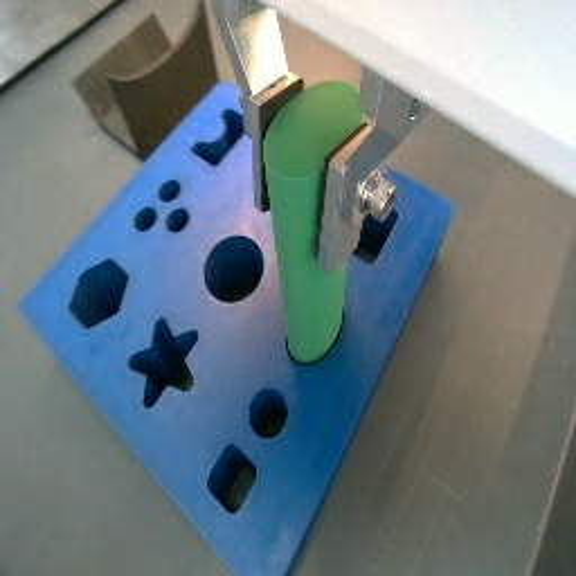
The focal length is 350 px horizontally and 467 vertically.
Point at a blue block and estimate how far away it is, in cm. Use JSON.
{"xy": [250, 451], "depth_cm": 20.3}
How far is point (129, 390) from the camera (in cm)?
22.2
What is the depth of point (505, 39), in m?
0.06
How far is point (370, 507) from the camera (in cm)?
23.3
